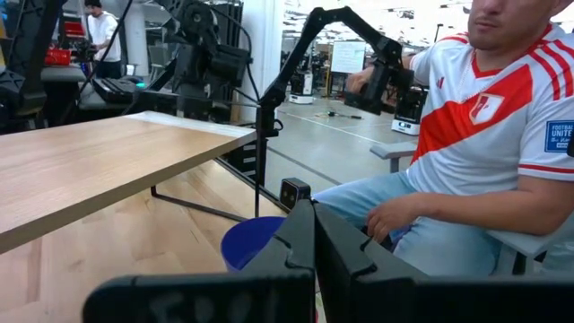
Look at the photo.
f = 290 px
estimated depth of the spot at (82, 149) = 29.0 cm
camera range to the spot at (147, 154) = 29.1 cm
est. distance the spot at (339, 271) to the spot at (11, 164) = 30.5 cm
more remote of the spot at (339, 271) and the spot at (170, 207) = the spot at (170, 207)
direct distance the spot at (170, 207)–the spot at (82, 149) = 22.4 cm
